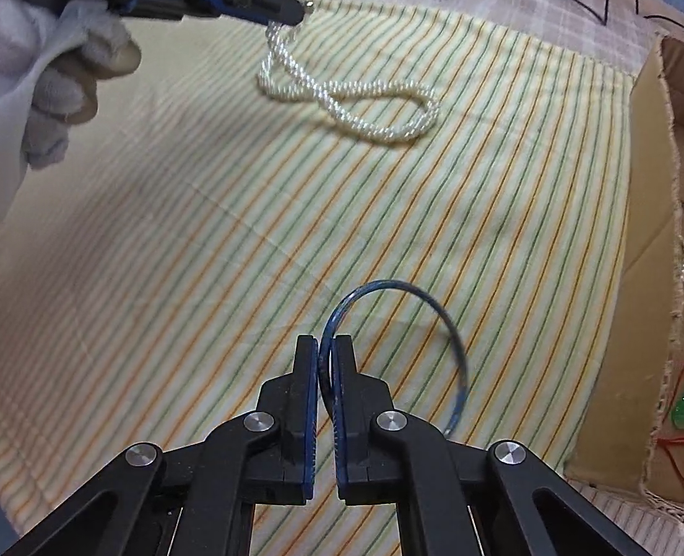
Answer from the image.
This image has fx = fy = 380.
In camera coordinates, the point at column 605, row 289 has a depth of 15.5 cm.
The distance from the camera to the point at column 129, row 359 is 17.6 cm.
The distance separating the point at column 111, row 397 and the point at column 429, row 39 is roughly 30.9 cm.
